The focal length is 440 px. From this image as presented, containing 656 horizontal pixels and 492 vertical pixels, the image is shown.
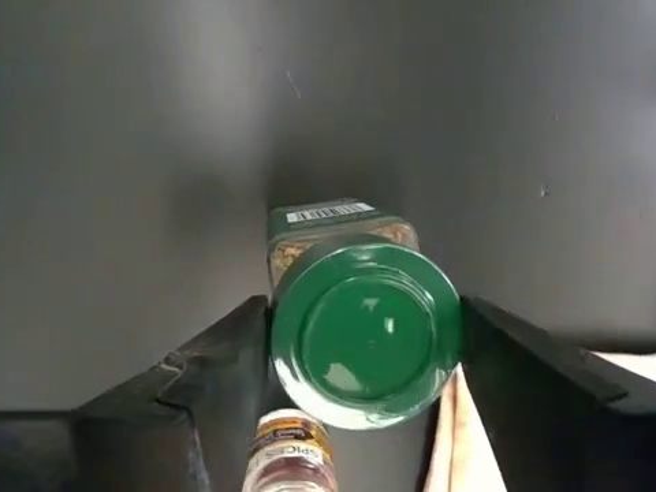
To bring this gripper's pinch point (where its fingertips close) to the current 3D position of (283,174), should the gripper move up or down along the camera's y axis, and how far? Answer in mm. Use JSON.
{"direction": "up", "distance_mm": 50}

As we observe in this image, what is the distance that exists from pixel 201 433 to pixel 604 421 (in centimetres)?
5.5

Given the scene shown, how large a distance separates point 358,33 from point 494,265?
12.4 centimetres

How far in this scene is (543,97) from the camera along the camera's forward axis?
0.667ft

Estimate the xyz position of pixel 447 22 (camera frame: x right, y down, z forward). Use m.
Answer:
(0.052, -0.098, 0.193)

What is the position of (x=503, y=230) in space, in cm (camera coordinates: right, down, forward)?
(8.5, -0.8, 21.3)

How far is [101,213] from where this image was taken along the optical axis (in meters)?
0.194

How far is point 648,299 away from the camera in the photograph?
228mm

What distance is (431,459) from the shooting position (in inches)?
9.14

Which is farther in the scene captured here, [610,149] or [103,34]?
[610,149]

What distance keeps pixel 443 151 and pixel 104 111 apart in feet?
0.486

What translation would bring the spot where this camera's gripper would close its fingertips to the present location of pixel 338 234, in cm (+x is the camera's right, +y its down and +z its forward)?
(-0.8, -2.1, 1.1)

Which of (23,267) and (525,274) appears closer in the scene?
(23,267)

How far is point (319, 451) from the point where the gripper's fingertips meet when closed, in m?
0.109

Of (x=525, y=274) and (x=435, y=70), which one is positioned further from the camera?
(x=525, y=274)

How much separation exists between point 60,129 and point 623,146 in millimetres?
256

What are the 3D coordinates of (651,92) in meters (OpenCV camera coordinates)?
(0.153, -0.073, 0.208)

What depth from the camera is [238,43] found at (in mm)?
186

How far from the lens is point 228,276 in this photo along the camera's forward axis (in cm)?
20.5

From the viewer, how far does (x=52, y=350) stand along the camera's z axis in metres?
0.204

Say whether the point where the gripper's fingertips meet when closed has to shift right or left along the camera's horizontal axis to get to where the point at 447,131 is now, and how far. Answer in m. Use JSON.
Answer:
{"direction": "right", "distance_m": 0.043}

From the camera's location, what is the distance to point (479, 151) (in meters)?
0.205

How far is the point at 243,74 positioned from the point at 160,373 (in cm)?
15.2

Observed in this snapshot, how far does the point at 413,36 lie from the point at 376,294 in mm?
144

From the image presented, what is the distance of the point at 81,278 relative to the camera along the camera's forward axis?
19.9cm
